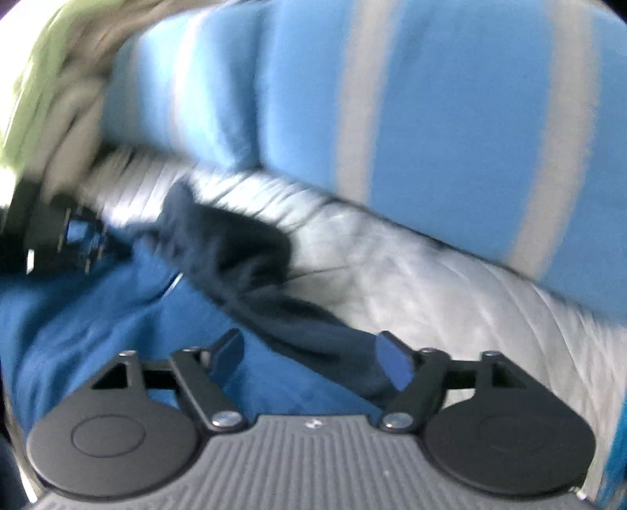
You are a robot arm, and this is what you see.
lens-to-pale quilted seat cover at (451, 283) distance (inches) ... 10.7
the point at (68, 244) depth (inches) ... 10.7
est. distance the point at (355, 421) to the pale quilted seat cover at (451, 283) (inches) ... 9.9
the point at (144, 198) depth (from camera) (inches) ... 19.2
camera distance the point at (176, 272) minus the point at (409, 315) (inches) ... 1.7
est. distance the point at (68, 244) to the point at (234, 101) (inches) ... 12.2
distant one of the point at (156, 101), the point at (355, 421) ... point at (156, 101)
